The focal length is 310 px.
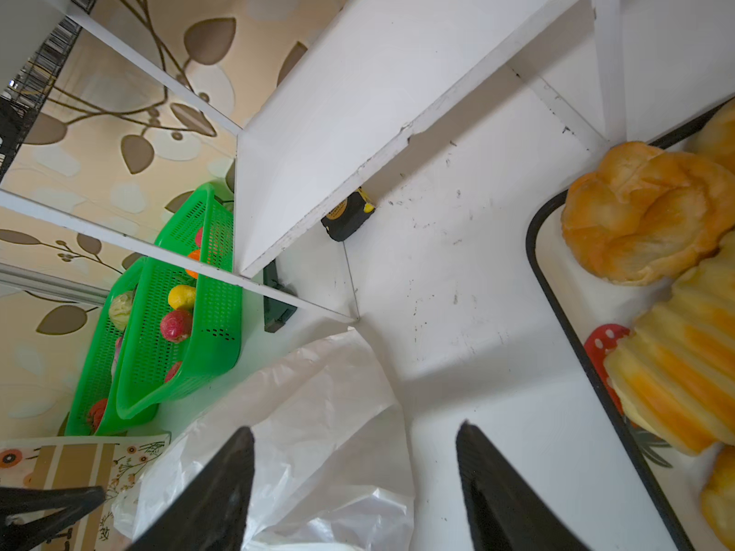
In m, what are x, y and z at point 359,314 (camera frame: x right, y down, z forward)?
(-0.011, 0.044, 0.377)

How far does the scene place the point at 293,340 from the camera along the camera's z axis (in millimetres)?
435

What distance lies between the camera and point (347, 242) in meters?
0.428

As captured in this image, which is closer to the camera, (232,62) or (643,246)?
(643,246)

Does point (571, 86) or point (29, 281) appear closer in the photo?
point (571, 86)

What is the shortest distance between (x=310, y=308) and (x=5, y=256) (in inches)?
32.64

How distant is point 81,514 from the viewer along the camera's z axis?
0.230 metres

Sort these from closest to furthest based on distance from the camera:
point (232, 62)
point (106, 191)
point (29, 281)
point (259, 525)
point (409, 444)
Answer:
point (259, 525) < point (409, 444) < point (232, 62) < point (106, 191) < point (29, 281)

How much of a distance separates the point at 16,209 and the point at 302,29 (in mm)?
427

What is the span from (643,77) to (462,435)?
1.098 ft

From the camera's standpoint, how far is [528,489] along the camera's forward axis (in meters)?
0.066

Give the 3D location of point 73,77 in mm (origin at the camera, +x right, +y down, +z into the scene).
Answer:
(-430, -270, 428)

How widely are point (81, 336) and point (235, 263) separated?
803 millimetres

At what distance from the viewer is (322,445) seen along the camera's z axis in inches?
8.67

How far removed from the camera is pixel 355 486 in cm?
22.5

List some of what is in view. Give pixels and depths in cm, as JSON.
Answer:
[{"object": "bag", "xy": [286, 430], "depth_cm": 22.1}, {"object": "bread tray", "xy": [539, 267], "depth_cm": 25.6}]

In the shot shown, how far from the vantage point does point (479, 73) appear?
0.540 ft

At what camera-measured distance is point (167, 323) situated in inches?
23.22
